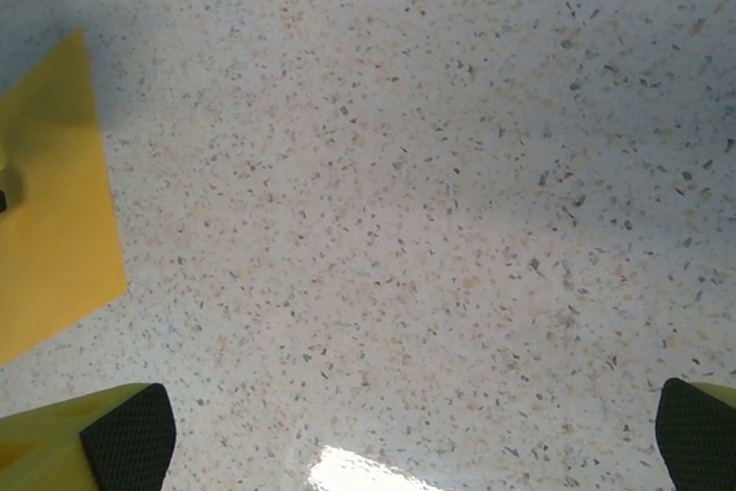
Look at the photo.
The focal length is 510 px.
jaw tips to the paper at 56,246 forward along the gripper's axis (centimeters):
22
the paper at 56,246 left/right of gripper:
left
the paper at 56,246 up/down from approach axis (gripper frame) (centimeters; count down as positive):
9
